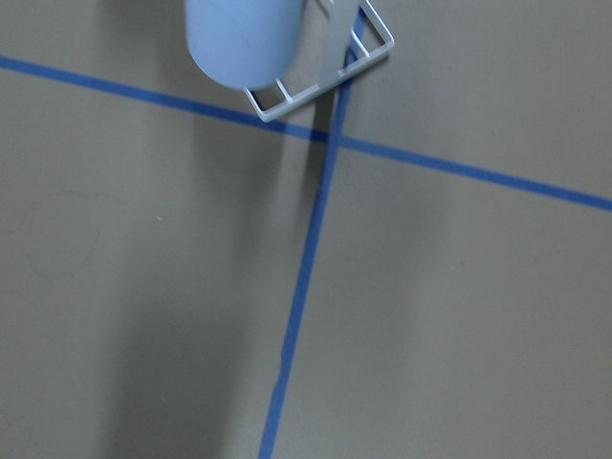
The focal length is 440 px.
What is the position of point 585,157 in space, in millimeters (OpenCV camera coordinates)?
(246, -62, 388)

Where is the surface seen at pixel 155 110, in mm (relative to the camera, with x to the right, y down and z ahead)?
(-127, -99, 371)

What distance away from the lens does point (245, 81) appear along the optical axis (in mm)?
312

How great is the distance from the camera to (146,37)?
379 millimetres

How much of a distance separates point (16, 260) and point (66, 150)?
97 millimetres

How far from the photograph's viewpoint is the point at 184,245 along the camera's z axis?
359 millimetres

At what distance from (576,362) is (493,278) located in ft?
0.32

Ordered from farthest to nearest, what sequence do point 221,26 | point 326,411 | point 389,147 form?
1. point 389,147
2. point 326,411
3. point 221,26

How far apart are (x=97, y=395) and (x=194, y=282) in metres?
0.11

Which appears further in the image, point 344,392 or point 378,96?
point 378,96

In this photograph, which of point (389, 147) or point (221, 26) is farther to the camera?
point (389, 147)

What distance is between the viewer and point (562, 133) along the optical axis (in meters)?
0.39

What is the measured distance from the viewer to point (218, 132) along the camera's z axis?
1.221ft

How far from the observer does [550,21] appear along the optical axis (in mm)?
402

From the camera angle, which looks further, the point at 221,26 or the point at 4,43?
the point at 4,43

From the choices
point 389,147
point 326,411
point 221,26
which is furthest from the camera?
point 389,147

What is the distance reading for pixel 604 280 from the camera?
0.38 metres

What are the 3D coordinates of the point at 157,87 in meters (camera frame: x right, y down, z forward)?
(-0.126, -0.119, 0.374)

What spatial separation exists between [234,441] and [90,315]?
0.15 m

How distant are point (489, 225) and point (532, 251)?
43 millimetres

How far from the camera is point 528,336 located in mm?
366

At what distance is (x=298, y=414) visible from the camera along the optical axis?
0.35 meters

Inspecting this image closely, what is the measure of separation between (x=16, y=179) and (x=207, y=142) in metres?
0.16
